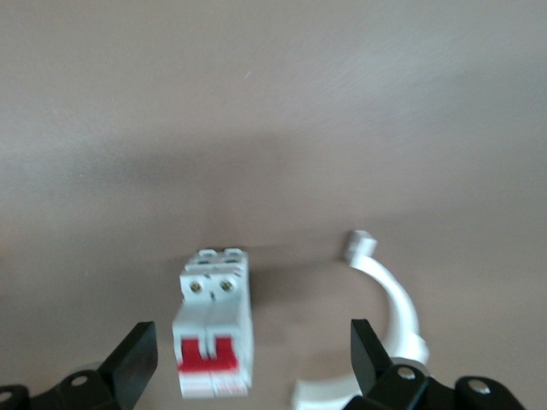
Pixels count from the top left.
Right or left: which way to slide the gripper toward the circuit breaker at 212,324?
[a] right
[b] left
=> b
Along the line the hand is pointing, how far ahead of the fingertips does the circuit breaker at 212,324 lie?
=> 0.007 m
